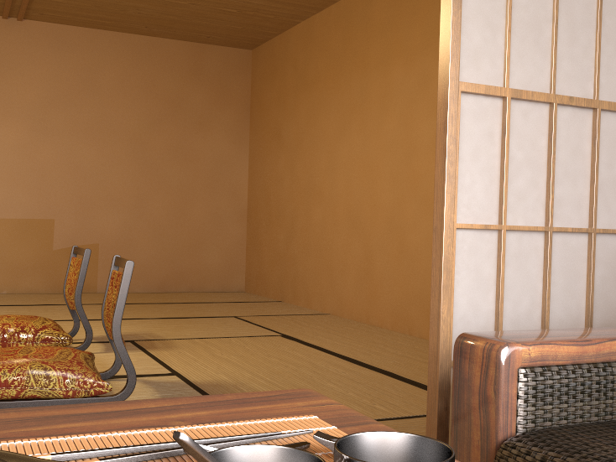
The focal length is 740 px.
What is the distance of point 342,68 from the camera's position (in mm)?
5864

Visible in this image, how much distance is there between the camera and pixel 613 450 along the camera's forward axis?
0.99 meters

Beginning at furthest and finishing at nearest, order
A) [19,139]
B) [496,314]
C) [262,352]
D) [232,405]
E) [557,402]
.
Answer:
[19,139] → [262,352] → [496,314] → [557,402] → [232,405]

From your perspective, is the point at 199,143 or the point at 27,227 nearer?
the point at 27,227

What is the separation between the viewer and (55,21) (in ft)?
22.2

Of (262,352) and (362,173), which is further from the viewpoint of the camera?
(362,173)

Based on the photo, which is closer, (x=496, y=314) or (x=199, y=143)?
(x=496, y=314)

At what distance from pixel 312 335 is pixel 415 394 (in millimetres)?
1651

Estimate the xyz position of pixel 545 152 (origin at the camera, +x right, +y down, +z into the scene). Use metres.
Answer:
(0.91, -0.30, 2.87)

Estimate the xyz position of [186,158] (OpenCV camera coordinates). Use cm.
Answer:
(-121, -72, 741)

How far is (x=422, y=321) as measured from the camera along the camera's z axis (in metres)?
4.78

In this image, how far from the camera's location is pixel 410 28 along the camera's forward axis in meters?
5.00

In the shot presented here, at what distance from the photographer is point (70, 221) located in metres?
6.94

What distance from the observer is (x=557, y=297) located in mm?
3114

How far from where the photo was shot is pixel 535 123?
316cm

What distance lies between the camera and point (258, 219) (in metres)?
7.39

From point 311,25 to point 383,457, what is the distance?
20.2 ft

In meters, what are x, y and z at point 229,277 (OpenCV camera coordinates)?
(-0.81, 0.47, 7.63)

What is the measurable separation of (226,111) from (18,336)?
435 centimetres

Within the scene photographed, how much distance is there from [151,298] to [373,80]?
283 cm

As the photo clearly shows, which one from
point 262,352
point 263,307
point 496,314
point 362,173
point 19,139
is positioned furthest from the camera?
point 19,139

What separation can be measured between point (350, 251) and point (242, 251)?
2.25 m

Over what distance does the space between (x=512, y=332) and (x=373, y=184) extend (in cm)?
418
